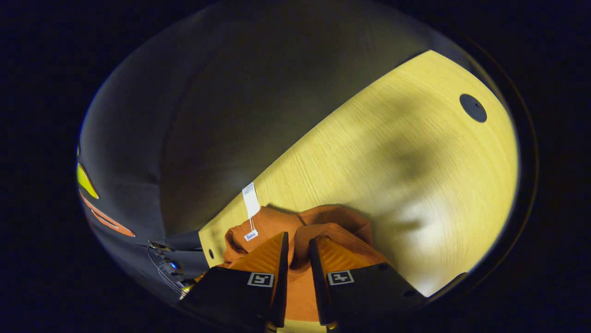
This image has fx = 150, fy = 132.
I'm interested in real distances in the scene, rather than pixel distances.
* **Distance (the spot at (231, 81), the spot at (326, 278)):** 175 mm.
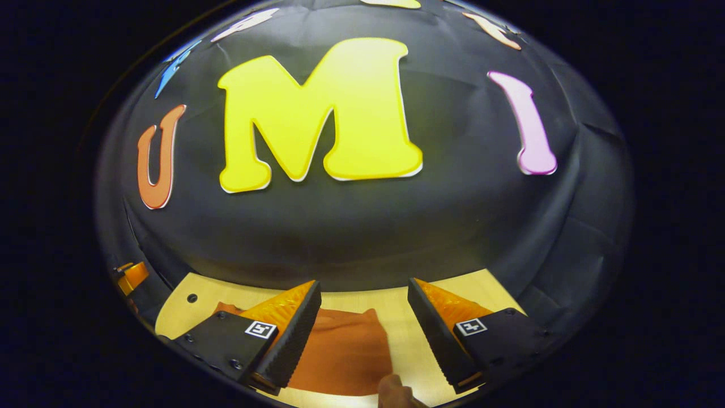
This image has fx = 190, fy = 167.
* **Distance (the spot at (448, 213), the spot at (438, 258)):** 135 mm.
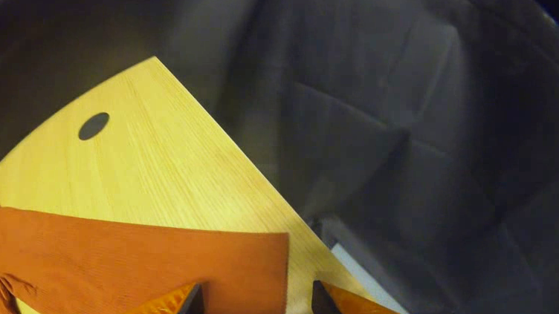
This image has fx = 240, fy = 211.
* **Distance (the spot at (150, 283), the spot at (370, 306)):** 147 mm.
